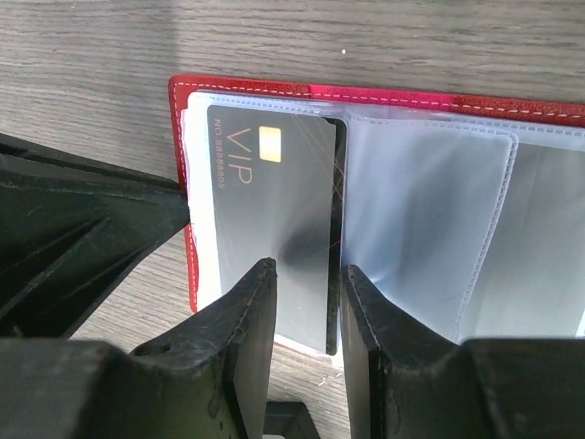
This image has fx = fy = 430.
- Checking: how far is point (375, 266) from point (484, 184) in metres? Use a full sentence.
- From point (375, 266) to point (484, 184) it is 0.043 metres.
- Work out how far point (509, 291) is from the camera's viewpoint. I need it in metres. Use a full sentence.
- Point (509, 291) appears at a camera distance of 0.124 metres.
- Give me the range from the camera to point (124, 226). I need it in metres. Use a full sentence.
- The distance from the camera to point (124, 226) is 0.150 metres.
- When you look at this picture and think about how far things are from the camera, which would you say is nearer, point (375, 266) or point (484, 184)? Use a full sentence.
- Checking point (375, 266) against point (484, 184), the one with less depth is point (484, 184).
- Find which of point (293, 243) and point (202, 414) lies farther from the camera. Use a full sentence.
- Between point (293, 243) and point (202, 414), the more distant from the lens is point (293, 243).
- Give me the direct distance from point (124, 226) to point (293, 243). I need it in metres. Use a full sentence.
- The segment joining point (124, 226) and point (293, 243) has a length of 0.058 metres.
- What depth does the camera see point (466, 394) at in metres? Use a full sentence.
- From the lens, point (466, 394) is about 0.037 metres away.
